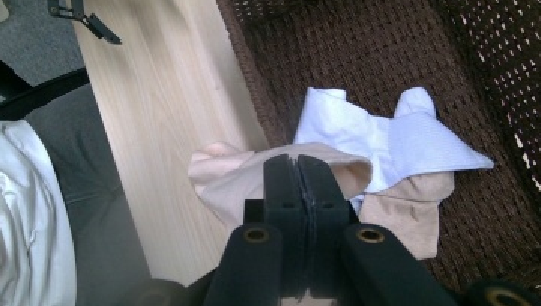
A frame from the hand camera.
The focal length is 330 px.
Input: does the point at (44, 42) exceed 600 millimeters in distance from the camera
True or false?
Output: true
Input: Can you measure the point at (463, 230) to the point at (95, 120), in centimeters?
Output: 50.4 centimeters
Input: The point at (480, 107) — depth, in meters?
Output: 0.375 meters
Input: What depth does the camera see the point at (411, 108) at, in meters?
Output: 0.367 meters
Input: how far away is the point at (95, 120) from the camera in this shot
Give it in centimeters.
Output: 47.9 centimeters
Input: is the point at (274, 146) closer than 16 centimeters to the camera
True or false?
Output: false
